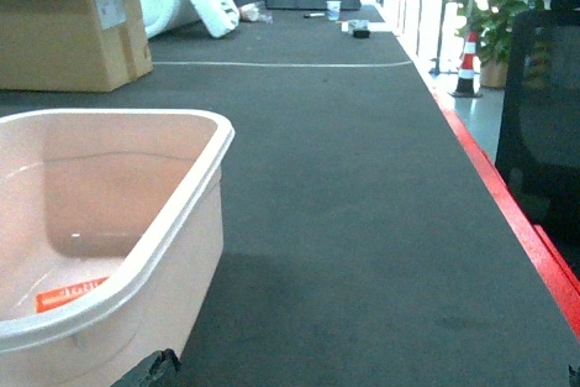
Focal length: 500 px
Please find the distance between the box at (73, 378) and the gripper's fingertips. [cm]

20.9 cm

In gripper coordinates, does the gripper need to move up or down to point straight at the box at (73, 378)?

down

